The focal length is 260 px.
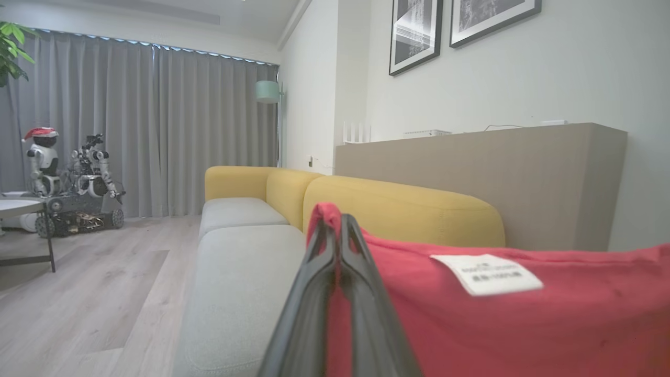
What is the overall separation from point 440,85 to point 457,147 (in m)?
0.578

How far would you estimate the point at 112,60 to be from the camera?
9.115 ft

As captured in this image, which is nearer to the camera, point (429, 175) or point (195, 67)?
point (429, 175)

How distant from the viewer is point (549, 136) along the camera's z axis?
684 millimetres

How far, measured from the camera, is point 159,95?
9.917 feet

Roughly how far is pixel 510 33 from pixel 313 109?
160.0 centimetres

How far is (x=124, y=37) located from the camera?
2771 millimetres

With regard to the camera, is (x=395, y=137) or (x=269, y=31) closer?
(x=395, y=137)

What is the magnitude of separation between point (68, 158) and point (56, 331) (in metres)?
2.625

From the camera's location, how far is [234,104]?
3390 millimetres

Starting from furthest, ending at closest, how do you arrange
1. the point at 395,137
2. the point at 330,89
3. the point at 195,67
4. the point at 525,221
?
the point at 195,67, the point at 330,89, the point at 395,137, the point at 525,221

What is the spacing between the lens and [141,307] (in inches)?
49.11

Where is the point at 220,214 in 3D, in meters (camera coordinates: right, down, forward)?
(-0.817, 0.108, 1.820)

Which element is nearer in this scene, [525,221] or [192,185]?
[525,221]

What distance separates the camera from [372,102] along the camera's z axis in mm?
1943

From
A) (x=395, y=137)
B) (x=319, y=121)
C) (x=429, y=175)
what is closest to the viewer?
(x=429, y=175)

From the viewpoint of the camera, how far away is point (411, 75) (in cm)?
155.5

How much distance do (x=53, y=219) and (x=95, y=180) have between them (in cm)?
50.6

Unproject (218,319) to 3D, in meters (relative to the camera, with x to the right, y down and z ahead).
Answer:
(-0.294, 0.303, 0.637)

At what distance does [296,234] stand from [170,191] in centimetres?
258.3

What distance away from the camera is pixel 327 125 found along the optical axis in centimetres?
203.7

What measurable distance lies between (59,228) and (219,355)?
280.5cm

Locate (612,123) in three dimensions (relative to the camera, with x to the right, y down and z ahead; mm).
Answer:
(849, -235, 738)
